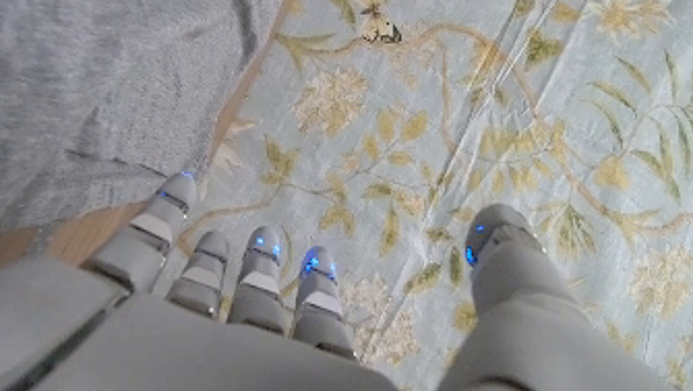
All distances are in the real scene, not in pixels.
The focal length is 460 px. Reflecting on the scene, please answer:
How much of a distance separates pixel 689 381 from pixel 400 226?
36.4 centimetres

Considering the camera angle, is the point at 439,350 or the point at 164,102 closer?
the point at 164,102

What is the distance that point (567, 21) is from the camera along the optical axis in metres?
0.60

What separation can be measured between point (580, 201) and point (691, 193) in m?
0.14

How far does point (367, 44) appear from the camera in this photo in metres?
0.56

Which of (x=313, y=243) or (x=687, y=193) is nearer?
(x=313, y=243)

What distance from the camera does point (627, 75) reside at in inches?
23.72

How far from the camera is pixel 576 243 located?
1.829ft

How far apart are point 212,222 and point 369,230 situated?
0.18 m

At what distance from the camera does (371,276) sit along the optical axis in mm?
513

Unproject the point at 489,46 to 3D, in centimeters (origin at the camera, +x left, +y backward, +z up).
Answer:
(-16.8, -58.1, 16.4)

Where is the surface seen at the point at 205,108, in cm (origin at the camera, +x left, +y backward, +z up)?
(11.6, -36.7, 6.5)

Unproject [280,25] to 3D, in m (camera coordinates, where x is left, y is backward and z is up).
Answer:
(0.080, -0.537, 0.181)

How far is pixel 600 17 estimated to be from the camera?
0.61 m

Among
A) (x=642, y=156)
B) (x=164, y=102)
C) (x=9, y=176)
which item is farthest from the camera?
(x=642, y=156)

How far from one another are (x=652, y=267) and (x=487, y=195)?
0.21m

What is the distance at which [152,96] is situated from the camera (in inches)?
10.54

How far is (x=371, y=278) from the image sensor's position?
0.51 metres

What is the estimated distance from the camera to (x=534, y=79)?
1.912 ft

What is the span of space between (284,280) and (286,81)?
0.694 ft

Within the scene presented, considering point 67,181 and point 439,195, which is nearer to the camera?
point 67,181

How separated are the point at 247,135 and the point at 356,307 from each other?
216 millimetres

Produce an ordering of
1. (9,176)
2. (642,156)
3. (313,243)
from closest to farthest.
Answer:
(9,176), (313,243), (642,156)
